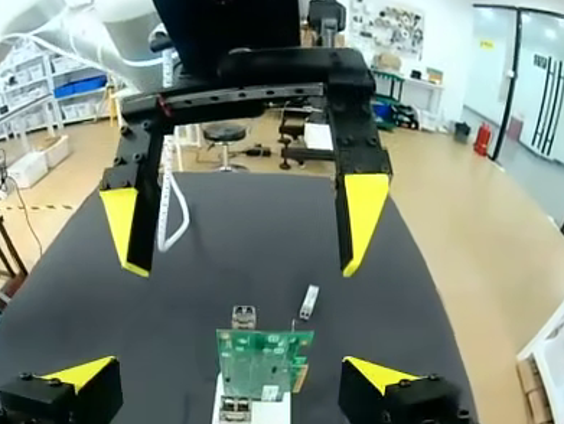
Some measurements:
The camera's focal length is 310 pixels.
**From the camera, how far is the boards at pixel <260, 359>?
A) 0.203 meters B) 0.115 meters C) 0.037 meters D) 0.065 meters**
A) 0.203 meters

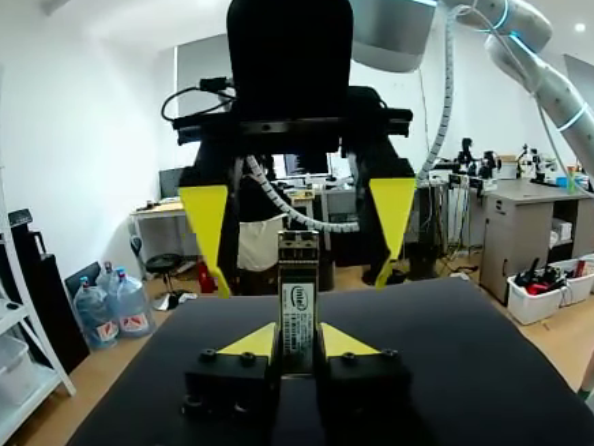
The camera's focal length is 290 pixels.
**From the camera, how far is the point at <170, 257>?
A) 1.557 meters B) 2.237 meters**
B) 2.237 meters

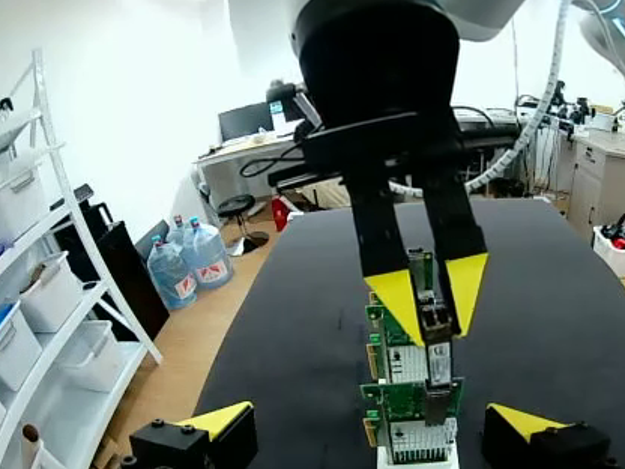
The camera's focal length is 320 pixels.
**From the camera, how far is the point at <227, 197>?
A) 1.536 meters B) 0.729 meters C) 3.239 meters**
C) 3.239 meters

